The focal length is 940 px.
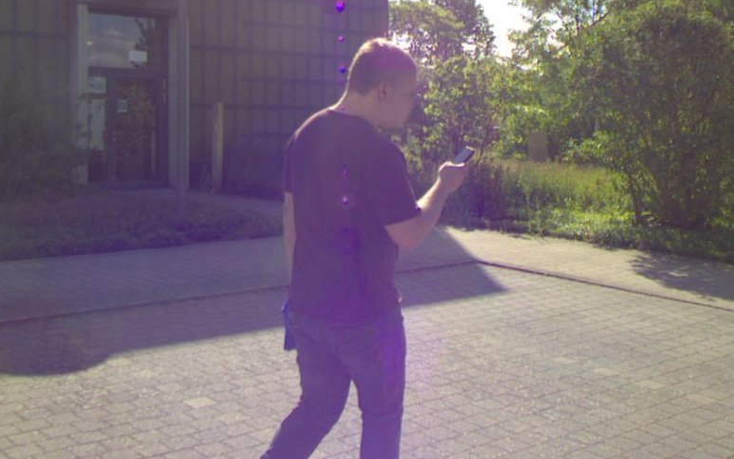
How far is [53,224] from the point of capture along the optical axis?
11.6m

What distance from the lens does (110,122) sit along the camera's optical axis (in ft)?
59.2

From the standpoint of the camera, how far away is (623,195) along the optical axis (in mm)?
14794

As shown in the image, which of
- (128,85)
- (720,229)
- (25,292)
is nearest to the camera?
(25,292)

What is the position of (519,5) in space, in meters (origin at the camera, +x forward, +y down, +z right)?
(29.62, -6.91, 4.89)

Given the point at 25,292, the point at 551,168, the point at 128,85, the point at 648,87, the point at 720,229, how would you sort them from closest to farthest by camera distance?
the point at 25,292, the point at 648,87, the point at 720,229, the point at 551,168, the point at 128,85

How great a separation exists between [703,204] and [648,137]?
3.55ft

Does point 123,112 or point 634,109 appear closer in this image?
point 634,109

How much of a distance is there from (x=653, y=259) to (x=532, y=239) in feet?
5.34

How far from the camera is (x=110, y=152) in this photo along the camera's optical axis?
1807cm

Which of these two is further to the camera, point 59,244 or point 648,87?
point 648,87

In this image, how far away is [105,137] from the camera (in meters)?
18.0

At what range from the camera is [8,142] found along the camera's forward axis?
13529mm

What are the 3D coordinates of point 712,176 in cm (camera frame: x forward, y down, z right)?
(1178, -66, 429)

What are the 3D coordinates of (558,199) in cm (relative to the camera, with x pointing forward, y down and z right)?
(1470, -46, 298)

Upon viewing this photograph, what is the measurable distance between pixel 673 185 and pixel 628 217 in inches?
30.3

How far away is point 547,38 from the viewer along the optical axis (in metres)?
30.9

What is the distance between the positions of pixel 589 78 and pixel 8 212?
7770 mm

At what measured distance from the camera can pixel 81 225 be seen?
442 inches

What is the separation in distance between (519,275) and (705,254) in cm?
271

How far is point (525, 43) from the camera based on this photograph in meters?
29.6

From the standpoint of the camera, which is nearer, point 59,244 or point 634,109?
point 59,244

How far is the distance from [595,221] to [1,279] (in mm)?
7688
